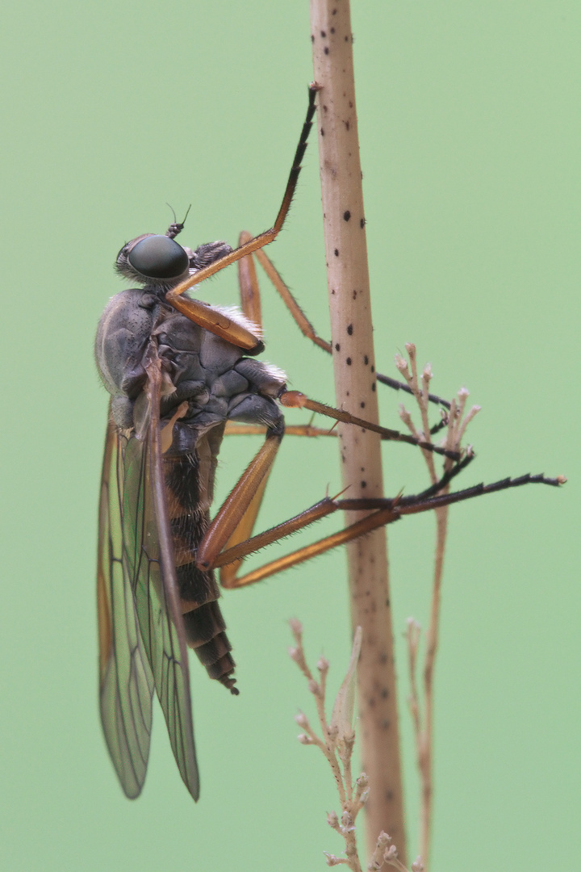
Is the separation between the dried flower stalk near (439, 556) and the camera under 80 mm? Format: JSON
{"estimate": true}
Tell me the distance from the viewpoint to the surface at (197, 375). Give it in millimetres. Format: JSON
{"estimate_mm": 40}
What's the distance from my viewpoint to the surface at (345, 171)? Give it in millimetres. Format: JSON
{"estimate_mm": 32}
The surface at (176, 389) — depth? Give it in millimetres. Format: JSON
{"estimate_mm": 39}
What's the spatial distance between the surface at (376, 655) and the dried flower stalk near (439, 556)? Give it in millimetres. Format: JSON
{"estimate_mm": 4}
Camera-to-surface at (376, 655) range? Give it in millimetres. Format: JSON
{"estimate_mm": 35}
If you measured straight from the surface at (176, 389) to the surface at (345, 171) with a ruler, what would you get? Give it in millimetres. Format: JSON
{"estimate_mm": 10}
